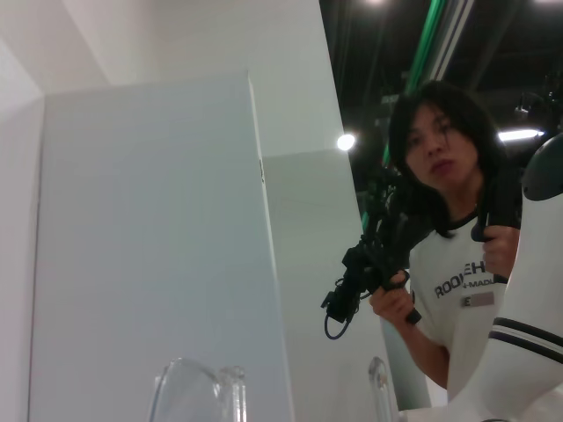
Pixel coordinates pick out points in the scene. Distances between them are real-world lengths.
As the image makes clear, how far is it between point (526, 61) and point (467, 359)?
403.5cm

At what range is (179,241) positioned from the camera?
2.951ft

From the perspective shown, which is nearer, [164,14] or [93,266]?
[93,266]

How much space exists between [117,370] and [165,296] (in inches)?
5.16

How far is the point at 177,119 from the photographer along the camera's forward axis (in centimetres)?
98.5

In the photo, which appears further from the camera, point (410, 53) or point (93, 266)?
point (410, 53)

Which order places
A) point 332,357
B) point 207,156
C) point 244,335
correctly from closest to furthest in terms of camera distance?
point 244,335 < point 207,156 < point 332,357

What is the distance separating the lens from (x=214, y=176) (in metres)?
0.94

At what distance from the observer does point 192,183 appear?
938 mm

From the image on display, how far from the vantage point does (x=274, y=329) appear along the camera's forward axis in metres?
0.84

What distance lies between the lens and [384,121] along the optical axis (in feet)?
17.77

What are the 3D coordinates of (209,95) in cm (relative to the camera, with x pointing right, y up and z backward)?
(-12.3, 22.1, -100.2)

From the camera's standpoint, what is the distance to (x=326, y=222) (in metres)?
2.05

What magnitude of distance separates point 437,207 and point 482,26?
3388 millimetres

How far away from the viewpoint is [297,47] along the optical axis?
2394 millimetres

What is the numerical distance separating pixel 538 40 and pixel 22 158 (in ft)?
14.13

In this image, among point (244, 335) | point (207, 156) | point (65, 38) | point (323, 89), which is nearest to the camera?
point (244, 335)

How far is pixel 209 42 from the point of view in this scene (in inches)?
95.36

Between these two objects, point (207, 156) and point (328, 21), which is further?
point (328, 21)

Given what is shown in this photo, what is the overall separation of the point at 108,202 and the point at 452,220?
0.72 meters

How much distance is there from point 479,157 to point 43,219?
845 millimetres

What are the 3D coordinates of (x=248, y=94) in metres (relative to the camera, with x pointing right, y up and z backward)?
(-0.051, 0.223, -1.000)

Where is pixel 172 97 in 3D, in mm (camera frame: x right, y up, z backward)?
(-192, 218, -1002)
